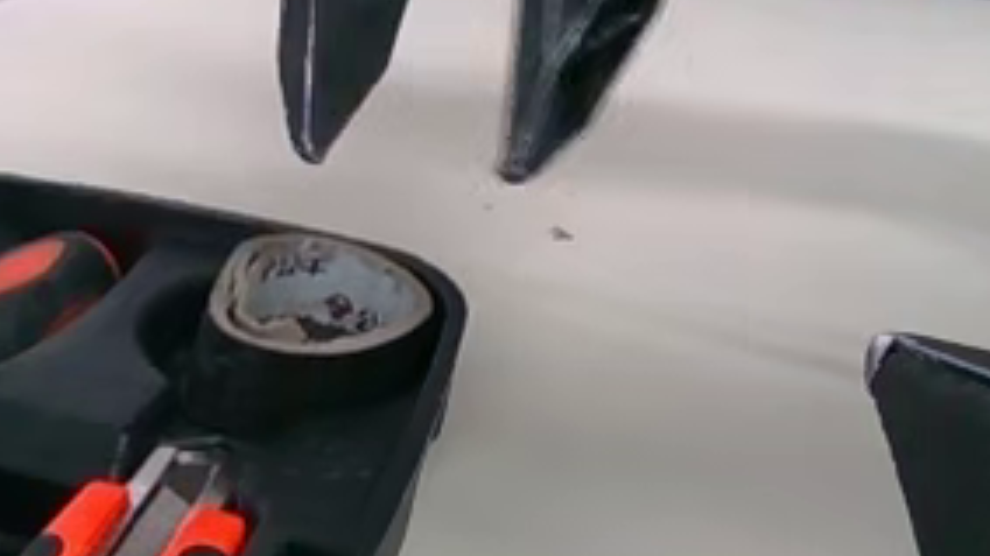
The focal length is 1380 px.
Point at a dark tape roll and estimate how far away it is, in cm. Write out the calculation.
Pixel: (313, 326)
Edge pixels: (205, 322), (425, 358)
Size in the image = sqrt((425 - 205)**2 + (358 - 322)**2) = 223 px
Physical size ~ 4.2 cm
Depth = focal length * physical size / size in the image = 1380 * 4.2 / 223 = 26.0 cm
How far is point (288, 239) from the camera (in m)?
0.285
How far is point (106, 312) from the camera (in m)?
0.271
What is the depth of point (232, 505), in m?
0.225
